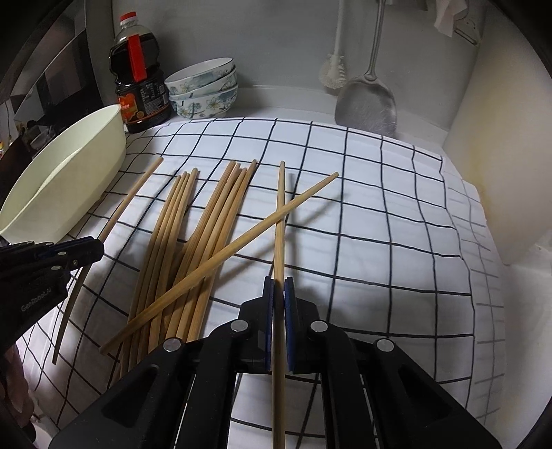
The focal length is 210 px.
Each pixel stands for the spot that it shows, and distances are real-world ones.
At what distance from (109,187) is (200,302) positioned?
224mm

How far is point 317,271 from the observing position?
15.6 centimetres

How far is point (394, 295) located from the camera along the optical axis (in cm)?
14.2

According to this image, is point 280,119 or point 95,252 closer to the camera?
point 95,252

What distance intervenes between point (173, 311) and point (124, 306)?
51mm

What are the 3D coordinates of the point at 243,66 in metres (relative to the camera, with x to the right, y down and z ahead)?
(-0.062, -0.307, 0.292)

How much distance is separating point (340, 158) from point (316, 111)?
171mm

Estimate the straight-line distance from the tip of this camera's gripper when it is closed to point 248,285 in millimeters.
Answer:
29

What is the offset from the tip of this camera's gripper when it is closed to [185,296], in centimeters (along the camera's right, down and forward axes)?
(-6.6, 0.7, 0.6)

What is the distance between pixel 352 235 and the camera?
6.88 inches

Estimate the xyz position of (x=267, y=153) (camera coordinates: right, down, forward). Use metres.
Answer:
(-0.011, -0.097, 0.239)

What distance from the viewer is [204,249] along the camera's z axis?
0.535 ft

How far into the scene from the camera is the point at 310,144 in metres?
0.241

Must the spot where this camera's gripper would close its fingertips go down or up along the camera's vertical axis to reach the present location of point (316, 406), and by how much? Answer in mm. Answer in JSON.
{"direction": "down", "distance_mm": 70}

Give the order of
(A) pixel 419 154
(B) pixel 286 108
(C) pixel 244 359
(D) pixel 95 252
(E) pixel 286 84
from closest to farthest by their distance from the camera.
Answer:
(C) pixel 244 359 → (D) pixel 95 252 → (A) pixel 419 154 → (E) pixel 286 84 → (B) pixel 286 108

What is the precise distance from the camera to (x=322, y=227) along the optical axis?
179 mm

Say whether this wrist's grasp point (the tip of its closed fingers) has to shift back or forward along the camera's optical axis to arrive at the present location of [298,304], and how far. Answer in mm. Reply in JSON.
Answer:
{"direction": "back", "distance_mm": 37}

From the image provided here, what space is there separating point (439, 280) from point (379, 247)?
0.219ft

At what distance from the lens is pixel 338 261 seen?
161 millimetres

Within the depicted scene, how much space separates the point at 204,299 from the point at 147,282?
5.2 cm

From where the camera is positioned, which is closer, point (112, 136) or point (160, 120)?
point (112, 136)

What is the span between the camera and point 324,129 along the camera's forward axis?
0.799ft

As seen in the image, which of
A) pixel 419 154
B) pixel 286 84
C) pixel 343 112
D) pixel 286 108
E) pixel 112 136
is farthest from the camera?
pixel 286 108

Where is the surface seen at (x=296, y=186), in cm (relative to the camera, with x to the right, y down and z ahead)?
(1.9, -4.9, 20.9)

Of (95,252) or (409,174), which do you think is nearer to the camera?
(95,252)

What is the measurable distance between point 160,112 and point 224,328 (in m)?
0.412

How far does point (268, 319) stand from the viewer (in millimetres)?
79
